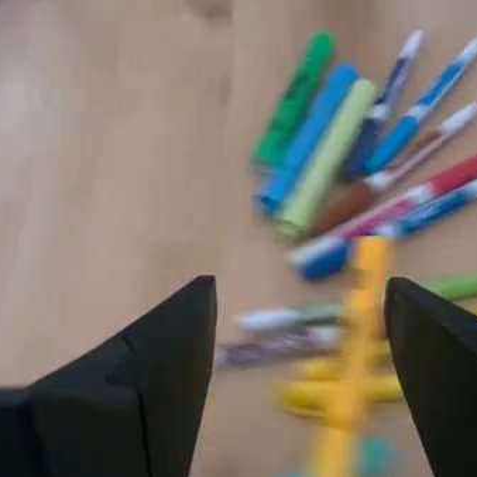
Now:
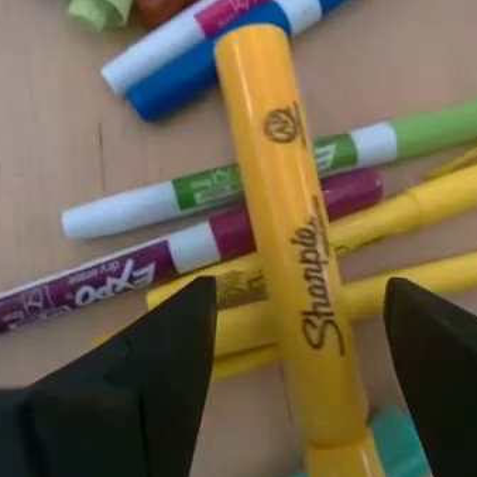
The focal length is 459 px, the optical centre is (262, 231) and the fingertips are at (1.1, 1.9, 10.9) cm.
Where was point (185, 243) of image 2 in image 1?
[320, 334]
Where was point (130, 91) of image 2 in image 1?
[302, 266]
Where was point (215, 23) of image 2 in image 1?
[350, 236]
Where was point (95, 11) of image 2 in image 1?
[292, 230]
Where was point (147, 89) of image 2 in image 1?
[310, 266]
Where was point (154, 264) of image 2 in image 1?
[300, 343]
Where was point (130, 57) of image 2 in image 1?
[303, 250]
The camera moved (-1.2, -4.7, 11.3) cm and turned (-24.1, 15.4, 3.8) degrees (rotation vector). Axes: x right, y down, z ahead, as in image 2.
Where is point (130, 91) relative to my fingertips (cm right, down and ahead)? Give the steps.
Same point in image 1: (302, 266)
Lens distortion: small
Corrected for the turn = (302, 266) rotated by (24.1, -15.4, -3.8) degrees = (170, 66)
Shift in x = 170 − 130 = 40 px
Pixels from centre = 170 − 262 = -92 px
Depth = (focal length × move right − pixels from centre × move ahead) / shift = (459 × (-1.2) − (-92) × 11.3) / 40 = (-550.8 − (-1039.6)) / 40 = 488.8 / 40 = 12.2 cm
Right of the camera = (x − centre x) × depth / focal length = (130 − 262) × 12.2 / 459 = -3.5 cm
Down from the camera = (y − centre y) × depth / focal length = (91 − 231) × 12.2 / 459 = -3.7 cm
Offset = (right, down, depth) − fingertips = (-3.5, -3.7, 12.2) − (1.1, 1.9, 10.9) = (-4.6, -5.6, 1.3) cm
Between the fingers? no
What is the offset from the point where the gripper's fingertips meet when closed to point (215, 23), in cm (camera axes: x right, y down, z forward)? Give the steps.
Same point in image 1: (350, 236)
Lens distortion: small
Corrected for the turn = (350, 236) rotated by (24.1, -15.4, -3.8) degrees = (219, 30)
Shift in y = 30 − 23 = 7 px, too small to triangulate
Estimated depth ≈ 12.1 cm
Right of the camera = (x − centre x) × depth / focal length = (215 − 262) × 12.1 / 459 = -1.2 cm
Down from the camera = (y − centre y) × depth / focal length = (23 − 231) × 12.1 / 459 = -5.5 cm
Offset = (right, down, depth) − fingertips = (-1.2, -5.5, 12.1) − (1.1, 1.9, 10.9) = (-2.3, -7.4, 1.2) cm
Between the fingers? no
